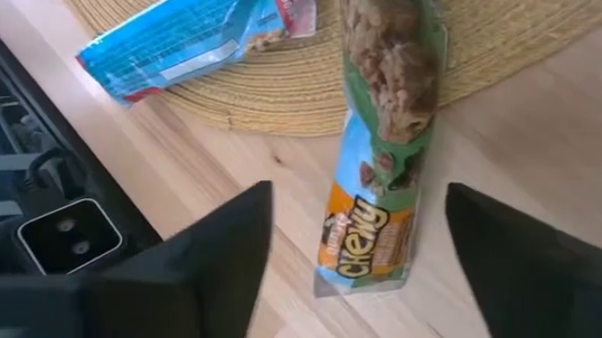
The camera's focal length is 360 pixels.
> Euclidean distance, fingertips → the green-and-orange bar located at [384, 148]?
1.6 cm
